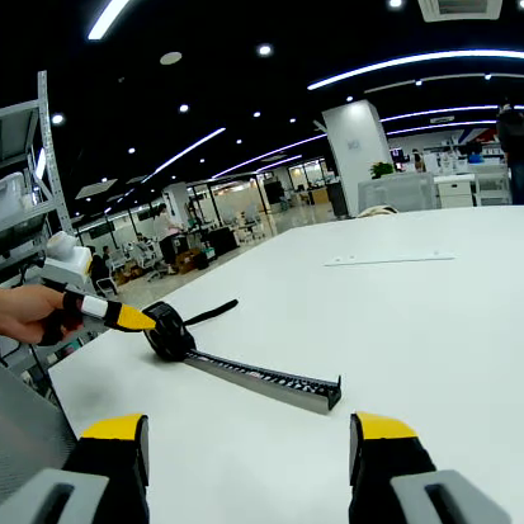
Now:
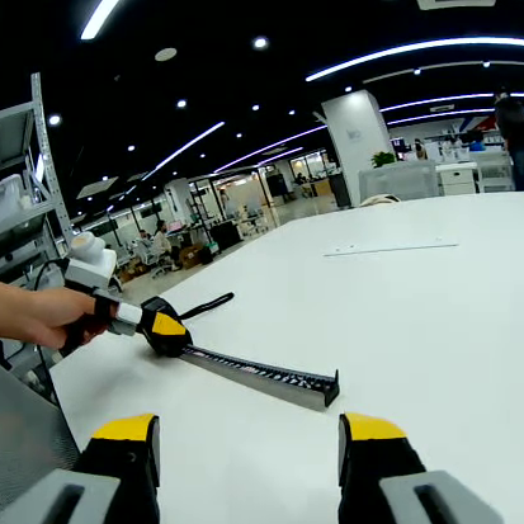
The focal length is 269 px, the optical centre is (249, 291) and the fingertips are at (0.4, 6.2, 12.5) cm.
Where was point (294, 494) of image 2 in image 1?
[295, 497]
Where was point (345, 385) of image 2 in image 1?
[347, 390]
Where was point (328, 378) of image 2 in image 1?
[331, 383]
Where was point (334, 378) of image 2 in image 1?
[337, 383]
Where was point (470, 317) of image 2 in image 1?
[466, 327]
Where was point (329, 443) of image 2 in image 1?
[332, 444]
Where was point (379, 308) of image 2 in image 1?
[379, 318]
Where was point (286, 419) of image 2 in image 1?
[287, 422]
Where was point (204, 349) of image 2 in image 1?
[208, 354]
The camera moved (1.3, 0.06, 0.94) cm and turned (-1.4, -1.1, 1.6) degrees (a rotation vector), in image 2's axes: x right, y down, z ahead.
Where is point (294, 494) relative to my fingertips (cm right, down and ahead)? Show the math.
Match in image 1: (295, 497)
Lens distortion: too large to triangulate
Depth: about 13.9 cm
Right of the camera: about 3.0 cm
Down from the camera: about 13.4 cm
From the fingertips = (right, down, depth) - fingertips = (3.0, 13.4, 13.9) - (0.4, 6.2, 12.5) = (2.6, 7.2, 1.4) cm
Between the fingers? no
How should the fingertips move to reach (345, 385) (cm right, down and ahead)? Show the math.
Match in image 1: (347, 390)
Lens distortion: too large to triangulate
Depth: about 22.1 cm
Right of the camera: about 8.6 cm
Down from the camera: about 8.5 cm
From the fingertips = (right, down, depth) - fingertips = (8.6, 8.5, 22.1) - (0.4, 6.2, 12.5) = (8.2, 2.3, 9.6) cm
Between the fingers? no
